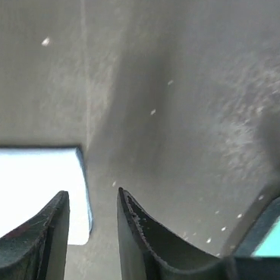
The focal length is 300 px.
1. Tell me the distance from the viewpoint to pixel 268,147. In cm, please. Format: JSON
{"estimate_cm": 15.2}
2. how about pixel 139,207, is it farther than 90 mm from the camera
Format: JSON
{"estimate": true}
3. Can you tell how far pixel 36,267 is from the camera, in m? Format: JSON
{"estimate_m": 0.065}
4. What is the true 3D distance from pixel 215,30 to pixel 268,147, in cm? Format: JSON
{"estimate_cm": 6.0}
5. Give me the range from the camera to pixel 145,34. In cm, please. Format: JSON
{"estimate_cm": 14.0}
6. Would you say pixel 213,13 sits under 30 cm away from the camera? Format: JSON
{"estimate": true}
